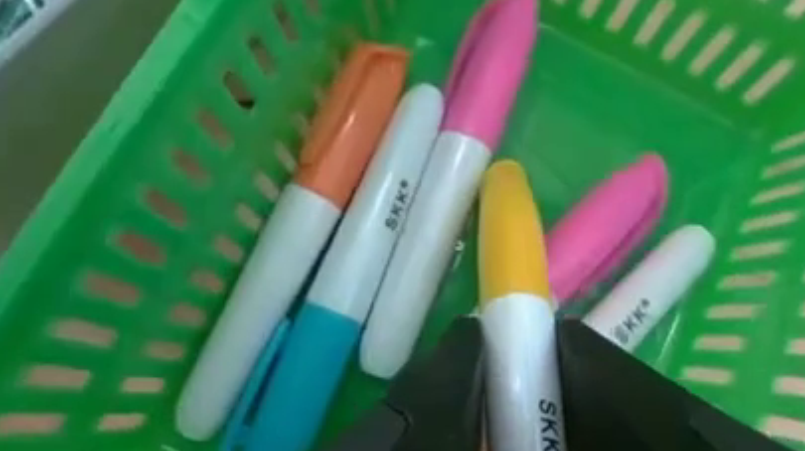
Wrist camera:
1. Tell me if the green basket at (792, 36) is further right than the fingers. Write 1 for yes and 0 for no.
1
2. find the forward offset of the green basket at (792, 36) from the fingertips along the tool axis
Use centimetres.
About 3.6cm, forward only.
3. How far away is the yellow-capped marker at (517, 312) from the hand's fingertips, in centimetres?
It measures 1.1cm.
